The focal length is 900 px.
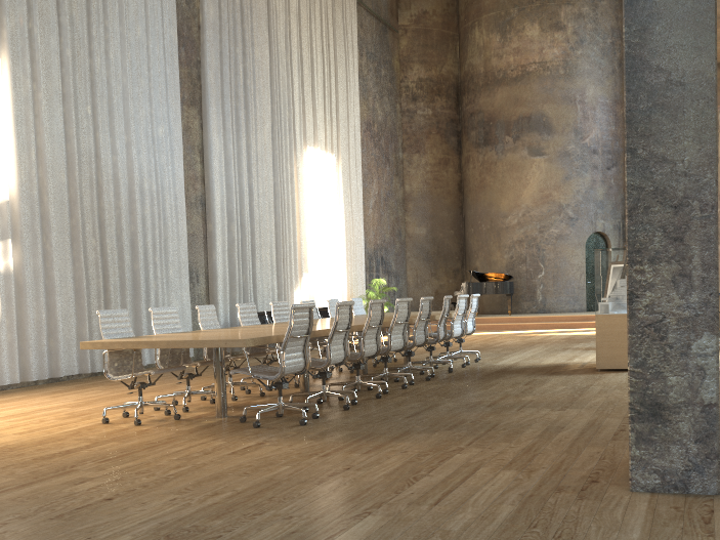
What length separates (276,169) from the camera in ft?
62.4

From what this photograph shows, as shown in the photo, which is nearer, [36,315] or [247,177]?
[36,315]

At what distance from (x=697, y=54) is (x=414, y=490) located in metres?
2.67

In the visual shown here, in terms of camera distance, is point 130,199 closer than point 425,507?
No

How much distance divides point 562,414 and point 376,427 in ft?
5.38

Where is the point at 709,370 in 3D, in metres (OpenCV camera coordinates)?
(1.77, 0.51, 4.50)

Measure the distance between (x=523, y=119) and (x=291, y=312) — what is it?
1986 cm

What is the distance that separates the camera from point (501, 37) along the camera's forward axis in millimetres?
26467

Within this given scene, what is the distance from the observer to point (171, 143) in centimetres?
1540

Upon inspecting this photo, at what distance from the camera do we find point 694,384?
14.9ft

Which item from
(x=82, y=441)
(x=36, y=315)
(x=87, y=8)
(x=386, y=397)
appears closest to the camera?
(x=82, y=441)

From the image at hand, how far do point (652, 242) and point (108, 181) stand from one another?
416 inches

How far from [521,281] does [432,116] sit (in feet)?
19.2

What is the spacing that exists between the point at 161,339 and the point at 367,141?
1771cm

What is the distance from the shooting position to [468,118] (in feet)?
90.7

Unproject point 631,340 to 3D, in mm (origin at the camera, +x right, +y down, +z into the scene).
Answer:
(1412, 368, 4643)

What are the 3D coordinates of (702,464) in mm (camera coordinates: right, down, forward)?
(1752, 994, 4504)

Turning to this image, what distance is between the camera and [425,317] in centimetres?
1118

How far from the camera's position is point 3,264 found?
1158 centimetres

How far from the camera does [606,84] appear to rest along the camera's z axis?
26191mm

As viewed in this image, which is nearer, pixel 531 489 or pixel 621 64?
pixel 531 489

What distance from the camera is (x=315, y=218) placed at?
68.4ft

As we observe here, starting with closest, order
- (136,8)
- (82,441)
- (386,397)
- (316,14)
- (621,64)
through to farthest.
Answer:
(82,441), (386,397), (136,8), (316,14), (621,64)
